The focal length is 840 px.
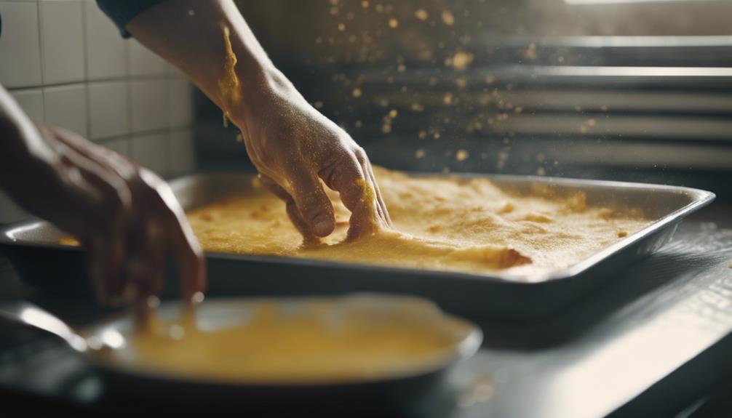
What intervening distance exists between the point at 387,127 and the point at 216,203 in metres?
0.52

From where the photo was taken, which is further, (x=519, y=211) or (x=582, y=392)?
(x=519, y=211)

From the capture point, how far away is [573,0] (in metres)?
2.01

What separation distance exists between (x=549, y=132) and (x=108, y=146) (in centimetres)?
88

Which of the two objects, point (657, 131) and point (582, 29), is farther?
point (582, 29)

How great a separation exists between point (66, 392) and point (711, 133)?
4.53 ft

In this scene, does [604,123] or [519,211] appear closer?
[519,211]

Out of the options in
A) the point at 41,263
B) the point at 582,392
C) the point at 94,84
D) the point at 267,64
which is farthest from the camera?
the point at 94,84

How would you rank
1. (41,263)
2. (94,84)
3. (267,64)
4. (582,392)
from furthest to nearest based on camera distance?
(94,84) > (267,64) > (41,263) > (582,392)

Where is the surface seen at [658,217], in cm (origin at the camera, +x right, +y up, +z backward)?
(43, -1, -123)

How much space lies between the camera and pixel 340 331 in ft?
2.01

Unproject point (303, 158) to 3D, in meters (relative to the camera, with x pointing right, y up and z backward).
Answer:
(-0.08, 0.06, -1.06)

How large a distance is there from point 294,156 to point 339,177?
0.20 ft

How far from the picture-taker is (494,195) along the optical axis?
1.37m

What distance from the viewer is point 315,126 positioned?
1070mm

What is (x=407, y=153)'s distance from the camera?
180 centimetres

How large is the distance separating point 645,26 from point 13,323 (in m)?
1.68

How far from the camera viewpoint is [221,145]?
6.33 feet

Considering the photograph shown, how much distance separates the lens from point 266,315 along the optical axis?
629 mm

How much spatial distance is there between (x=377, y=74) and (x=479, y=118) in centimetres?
25

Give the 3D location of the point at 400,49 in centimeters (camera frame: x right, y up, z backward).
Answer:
(8, 36, -191)

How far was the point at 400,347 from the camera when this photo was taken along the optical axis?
59cm

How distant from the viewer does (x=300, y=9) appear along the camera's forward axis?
1936mm
